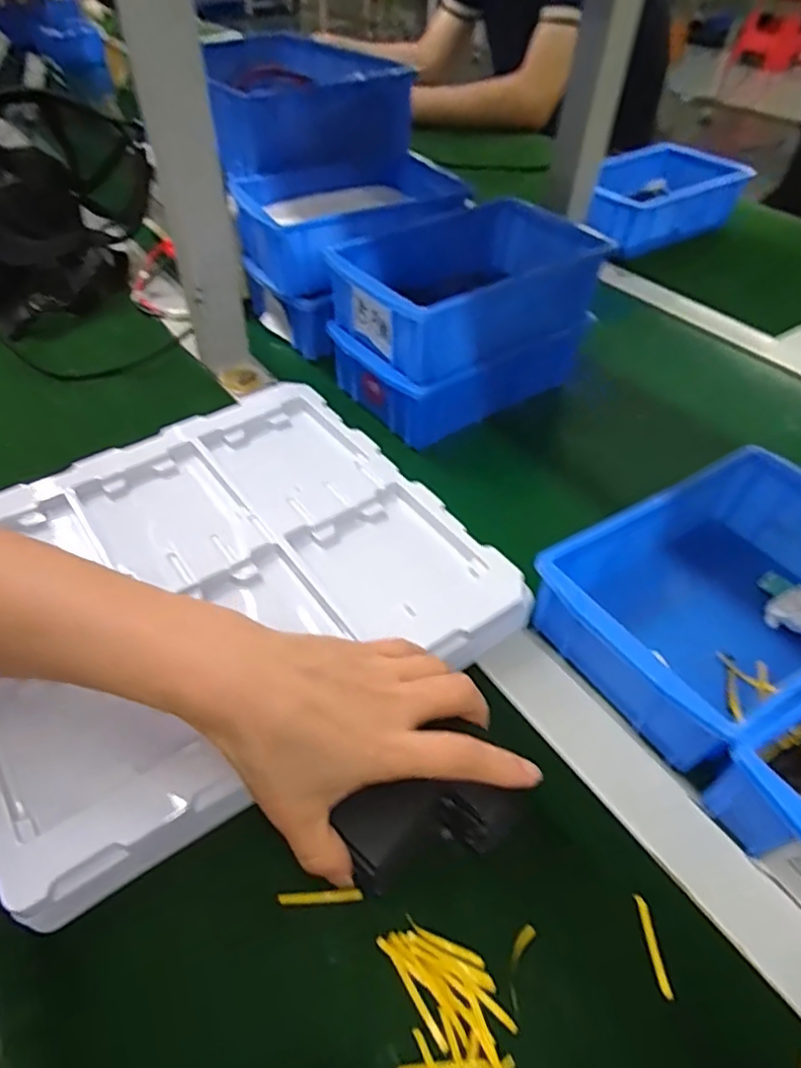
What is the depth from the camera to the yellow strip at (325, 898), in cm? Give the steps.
Edge pixels: (277, 901), (362, 895)
Actual size across the view ≈ 4.2 cm
Size in pixels = √((362 - 277)² + (901 - 895)²) = 85 px
Focal length ≈ 610 px
Depth = focal length × actual size / size in pixels = 610 × 4.2 / 85 = 30.1 cm
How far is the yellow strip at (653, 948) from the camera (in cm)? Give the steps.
Edge pixels: (638, 894), (668, 1002)
Actual size across the view ≈ 5.2 cm
Size in pixels = √((668 - 638)² + (1002 - 894)²) = 112 px
Depth = focal length × actual size / size in pixels = 610 × 5.2 / 112 = 28.3 cm
